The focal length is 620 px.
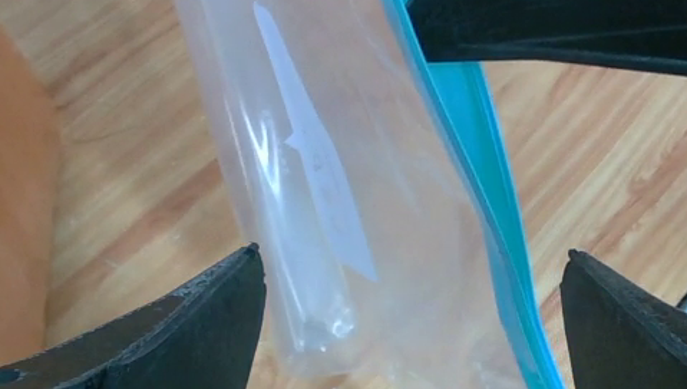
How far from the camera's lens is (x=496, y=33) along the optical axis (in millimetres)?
126

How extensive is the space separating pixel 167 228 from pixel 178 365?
0.284 meters

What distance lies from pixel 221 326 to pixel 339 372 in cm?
26.0

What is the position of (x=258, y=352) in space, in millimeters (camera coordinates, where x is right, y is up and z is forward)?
(-47, -90, 363)

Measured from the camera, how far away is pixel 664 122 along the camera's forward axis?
423 millimetres

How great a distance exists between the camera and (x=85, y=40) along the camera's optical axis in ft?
1.280

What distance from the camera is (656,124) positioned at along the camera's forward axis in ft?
1.383

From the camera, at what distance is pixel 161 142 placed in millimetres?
382

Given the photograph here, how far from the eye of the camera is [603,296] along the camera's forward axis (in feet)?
0.369

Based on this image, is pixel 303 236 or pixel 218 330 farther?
pixel 303 236

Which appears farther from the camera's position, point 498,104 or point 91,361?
point 498,104

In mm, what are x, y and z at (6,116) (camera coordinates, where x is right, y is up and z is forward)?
(-135, 31, 267)

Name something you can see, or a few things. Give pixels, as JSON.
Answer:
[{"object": "zipper", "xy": [474, 157]}]

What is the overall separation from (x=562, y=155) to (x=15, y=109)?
0.316 metres

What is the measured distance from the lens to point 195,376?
0.106m

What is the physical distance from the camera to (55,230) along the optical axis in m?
0.366

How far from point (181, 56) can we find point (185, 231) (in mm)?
109

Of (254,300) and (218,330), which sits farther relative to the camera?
(254,300)
